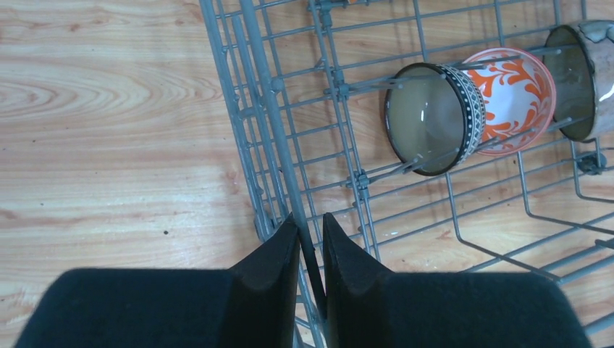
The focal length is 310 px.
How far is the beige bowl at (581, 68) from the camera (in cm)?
33.1
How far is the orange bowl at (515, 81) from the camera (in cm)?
32.5
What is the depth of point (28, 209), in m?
0.30
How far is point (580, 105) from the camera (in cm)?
33.5
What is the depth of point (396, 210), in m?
0.39
